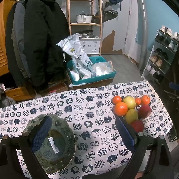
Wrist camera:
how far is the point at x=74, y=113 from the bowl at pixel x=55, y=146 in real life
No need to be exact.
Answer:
Roughly 17 centimetres
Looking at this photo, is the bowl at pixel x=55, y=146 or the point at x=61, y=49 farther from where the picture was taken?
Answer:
The point at x=61, y=49
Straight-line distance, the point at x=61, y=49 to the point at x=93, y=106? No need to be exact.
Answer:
Roughly 43 centimetres
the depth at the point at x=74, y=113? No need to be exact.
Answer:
Roughly 35 centimetres
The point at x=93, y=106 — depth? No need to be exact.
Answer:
Roughly 40 centimetres
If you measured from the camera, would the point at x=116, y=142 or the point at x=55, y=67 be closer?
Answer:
The point at x=116, y=142
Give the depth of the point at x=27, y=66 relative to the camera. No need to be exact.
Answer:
Roughly 44 centimetres
